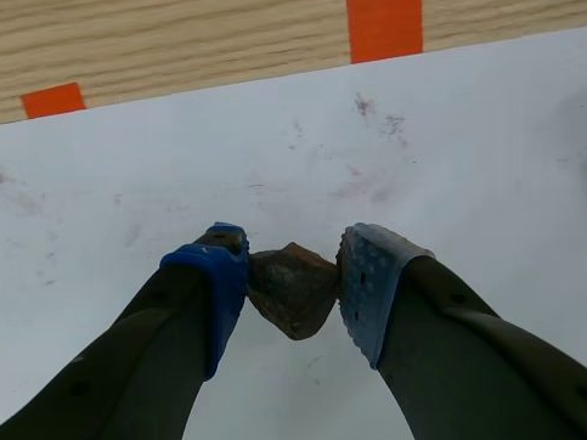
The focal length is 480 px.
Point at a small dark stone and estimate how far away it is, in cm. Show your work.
Pixel: (293, 283)
Opposite edges: (250, 262), (329, 312)
Size in pixels = √((329 - 250)² + (312 - 262)²) = 93 px
Actual size ≈ 2.7 cm
Distance = focal length × actual size / size in pixels = 480 × 2.7 / 93 = 13.9 cm
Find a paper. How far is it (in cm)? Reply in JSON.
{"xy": [477, 150], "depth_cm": 14.1}
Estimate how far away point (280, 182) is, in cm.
15.0
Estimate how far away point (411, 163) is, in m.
0.144
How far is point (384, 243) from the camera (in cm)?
11.6
